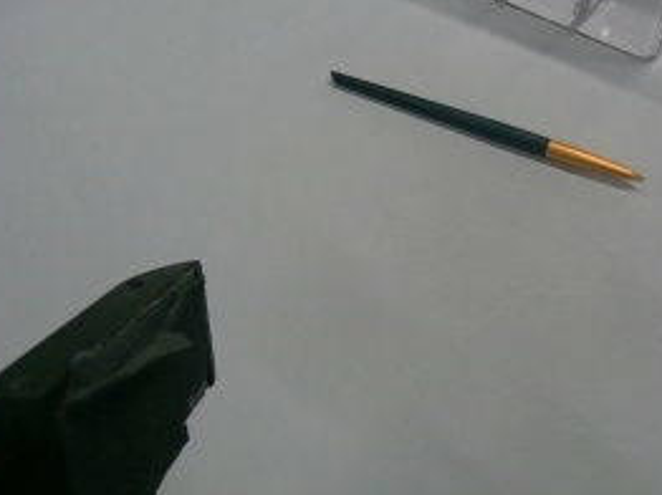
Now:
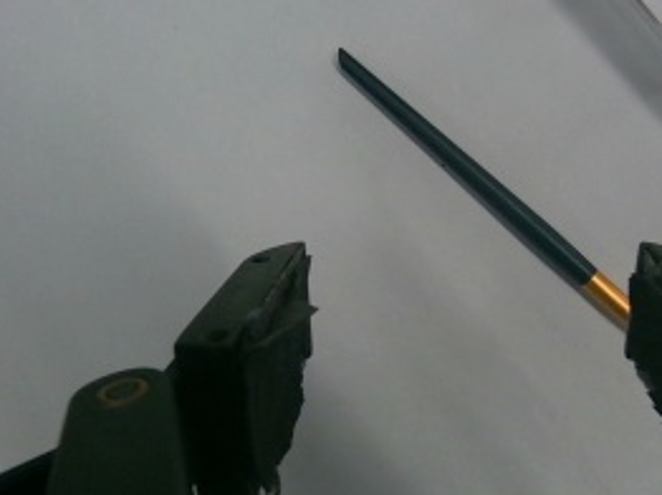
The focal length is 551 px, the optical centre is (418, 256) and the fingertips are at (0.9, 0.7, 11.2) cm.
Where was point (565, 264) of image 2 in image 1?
[527, 144]
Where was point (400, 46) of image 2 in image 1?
[371, 64]
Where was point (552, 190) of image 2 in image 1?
[501, 112]
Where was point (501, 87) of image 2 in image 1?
[446, 69]
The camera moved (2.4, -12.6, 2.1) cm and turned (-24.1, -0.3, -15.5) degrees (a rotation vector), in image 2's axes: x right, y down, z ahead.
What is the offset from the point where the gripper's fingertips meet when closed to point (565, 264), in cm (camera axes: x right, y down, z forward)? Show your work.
Match in image 1: (527, 144)
Lens distortion: small
With the camera's turn undone = (527, 144) rotated by (24.1, 0.3, 15.5) degrees = (617, -91)
Disparity in y = -91 - 264 = -355 px
Pixels from centre = -91 - 256 = -347 px
Depth = (focal length * move down - pixels from centre * move ahead) / disparity = (551 * (-12.6) - (-347) * 2.1) / (-355) = (-6942.6 - (-728.7)) / (-355) = -6213.9 / (-355) = 17.5 cm
Right of the camera = (x - centre x) * depth / focal length = (565 - 418) * 17.5 / 551 = 4.7 cm
Down from the camera = (y - centre y) * depth / focal length = (264 - 256) * 17.5 / 551 = 0.3 cm
Offset = (right, down, depth) - fingertips = (4.7, 0.3, 17.5) - (0.9, 0.7, 11.2) = (3.8, -0.4, 6.3) cm
Would the fingertips close on that exact spot? no
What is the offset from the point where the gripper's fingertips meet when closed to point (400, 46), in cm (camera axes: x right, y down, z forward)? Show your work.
Match in image 1: (371, 64)
Lens distortion: small
With the camera's turn undone = (371, 64) rotated by (24.1, 0.3, 15.5) degrees = (467, -268)
Disparity in y = -268 - 46 = -314 px
Pixels from centre = -268 - 256 = -524 px
Depth = (focal length * move down - pixels from centre * move ahead) / disparity = (551 * (-12.6) - (-524) * 2.1) / (-314) = (-6942.6 - (-1100.4)) / (-314) = -5842.2 / (-314) = 18.6 cm
Right of the camera = (x - centre x) * depth / focal length = (400 - 418) * 18.6 / 551 = -0.6 cm
Down from the camera = (y - centre y) * depth / focal length = (46 - 256) * 18.6 / 551 = -7.1 cm
Offset = (right, down, depth) - fingertips = (-0.6, -7.1, 18.6) - (0.9, 0.7, 11.2) = (-1.5, -7.8, 7.4) cm
Would the fingertips close on that exact spot? no
